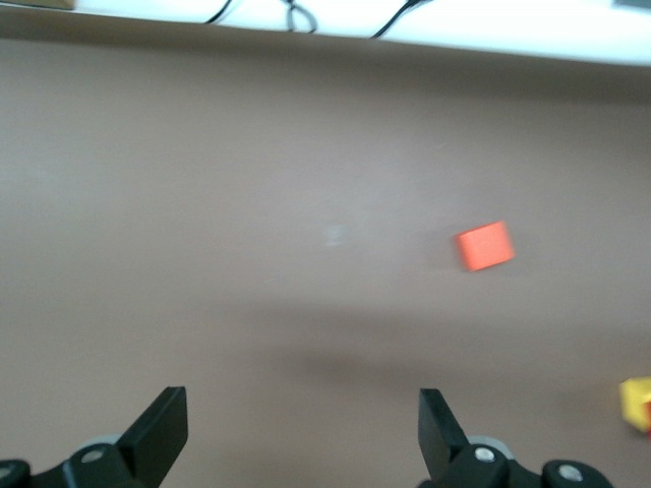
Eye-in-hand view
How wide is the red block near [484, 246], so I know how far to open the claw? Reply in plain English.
About 6.3 cm, judging by the image.
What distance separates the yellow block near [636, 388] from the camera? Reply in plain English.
Around 50.2 cm.
